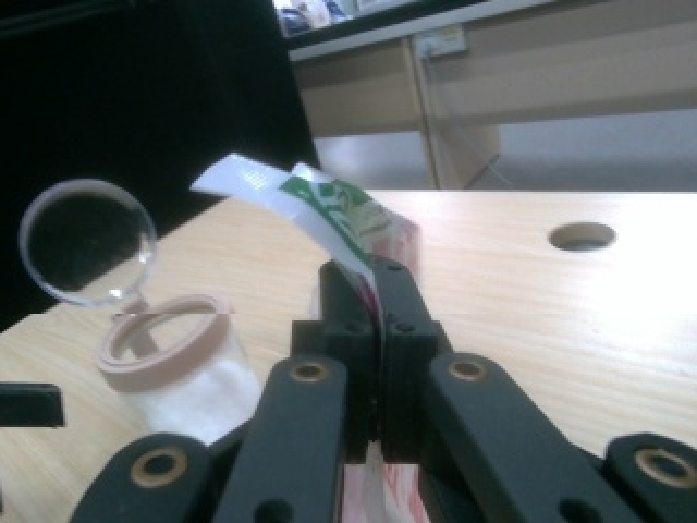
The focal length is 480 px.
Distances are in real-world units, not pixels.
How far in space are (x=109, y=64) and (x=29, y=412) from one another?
97.2 centimetres

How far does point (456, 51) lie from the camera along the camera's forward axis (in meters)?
1.57

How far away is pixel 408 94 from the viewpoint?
1744 millimetres

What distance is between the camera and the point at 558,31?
1396 mm

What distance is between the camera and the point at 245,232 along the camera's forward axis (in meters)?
0.61

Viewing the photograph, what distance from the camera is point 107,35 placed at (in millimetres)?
983

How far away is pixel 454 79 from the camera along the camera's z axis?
163.0 centimetres

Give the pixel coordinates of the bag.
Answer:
(316, 201)

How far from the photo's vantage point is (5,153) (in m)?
0.85

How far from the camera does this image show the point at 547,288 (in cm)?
36.4

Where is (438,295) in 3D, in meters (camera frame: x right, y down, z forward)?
(0.072, 0.027, 0.390)

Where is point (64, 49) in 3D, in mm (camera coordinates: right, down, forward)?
(-576, -431, 915)

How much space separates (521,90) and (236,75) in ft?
2.94

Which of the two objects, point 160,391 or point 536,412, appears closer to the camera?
point 536,412

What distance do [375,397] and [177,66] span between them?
4.028ft

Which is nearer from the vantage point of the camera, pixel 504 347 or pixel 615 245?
pixel 504 347

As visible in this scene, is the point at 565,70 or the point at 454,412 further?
the point at 565,70

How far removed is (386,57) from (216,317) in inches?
64.69
